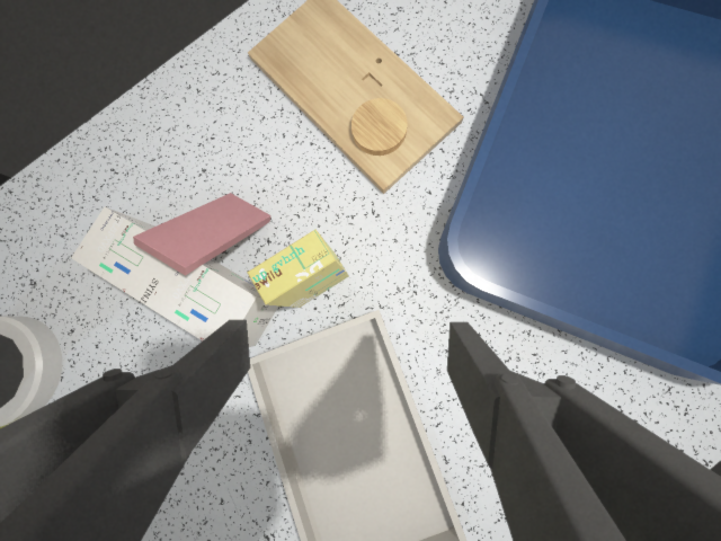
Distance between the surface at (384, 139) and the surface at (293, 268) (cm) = 14.4
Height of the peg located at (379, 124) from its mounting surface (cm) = 0.9
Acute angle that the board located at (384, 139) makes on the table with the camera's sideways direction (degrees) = 47
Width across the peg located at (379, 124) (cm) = 4.6
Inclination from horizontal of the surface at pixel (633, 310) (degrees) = 0
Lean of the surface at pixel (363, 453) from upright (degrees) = 90
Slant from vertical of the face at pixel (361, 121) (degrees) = 90
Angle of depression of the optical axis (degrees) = 82
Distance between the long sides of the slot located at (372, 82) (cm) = 0.9
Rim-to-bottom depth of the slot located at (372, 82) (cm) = 0.4
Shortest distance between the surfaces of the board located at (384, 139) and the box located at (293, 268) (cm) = 6.6
